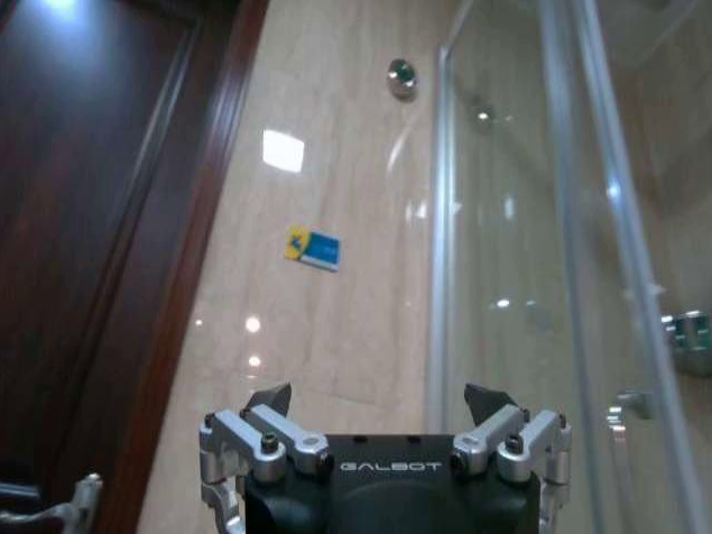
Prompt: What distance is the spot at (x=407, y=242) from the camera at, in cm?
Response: About 90.8 cm from the camera.

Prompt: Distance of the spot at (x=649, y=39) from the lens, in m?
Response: The camera is 1.358 m from the spot at (x=649, y=39).

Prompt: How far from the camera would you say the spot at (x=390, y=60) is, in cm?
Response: Maybe 109.4 cm.

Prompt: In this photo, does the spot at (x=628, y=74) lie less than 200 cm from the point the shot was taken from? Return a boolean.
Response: True

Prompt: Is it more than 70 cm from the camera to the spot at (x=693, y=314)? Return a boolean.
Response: True

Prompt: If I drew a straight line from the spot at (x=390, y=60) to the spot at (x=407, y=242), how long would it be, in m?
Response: Around 0.456 m.

